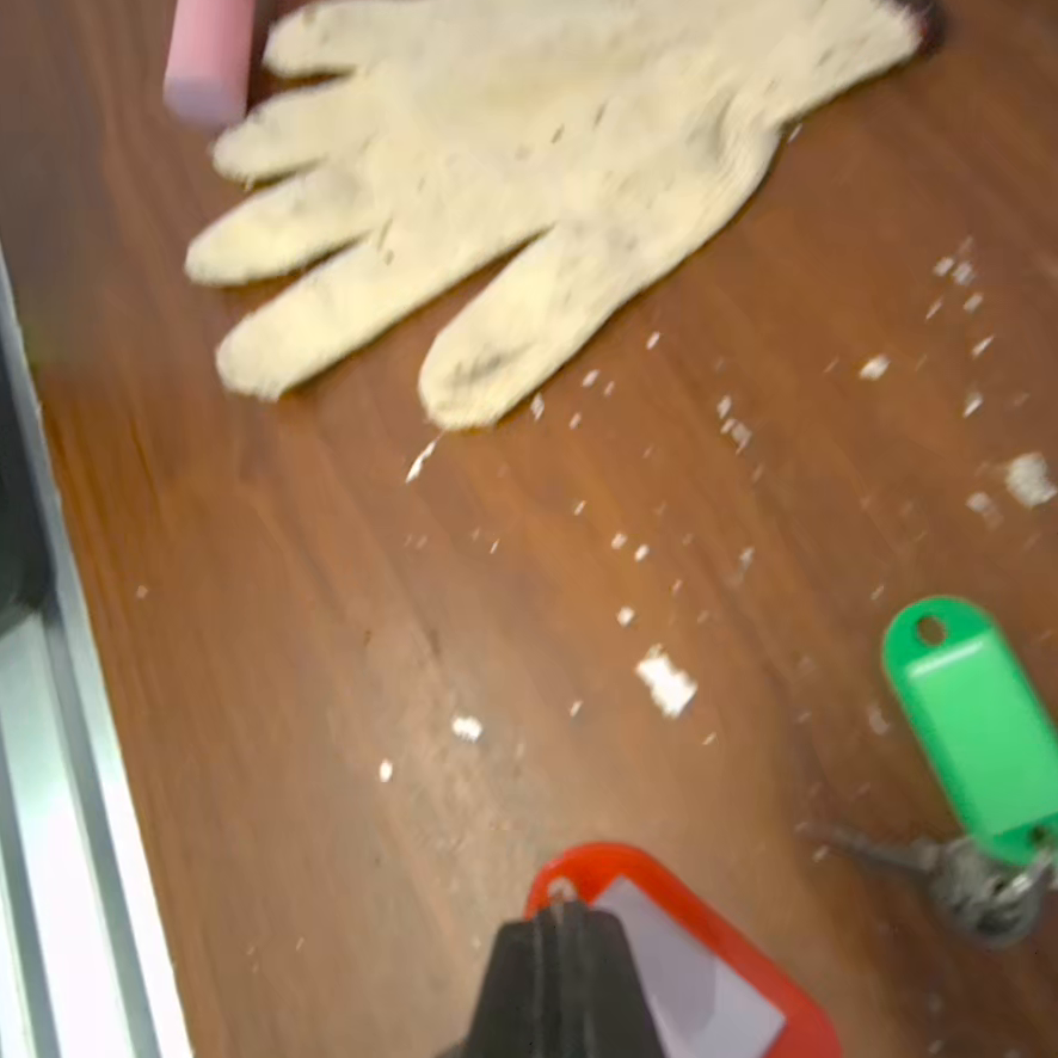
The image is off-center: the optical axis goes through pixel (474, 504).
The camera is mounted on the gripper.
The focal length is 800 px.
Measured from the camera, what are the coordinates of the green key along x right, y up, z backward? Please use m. (0.092, -0.040, -0.159)
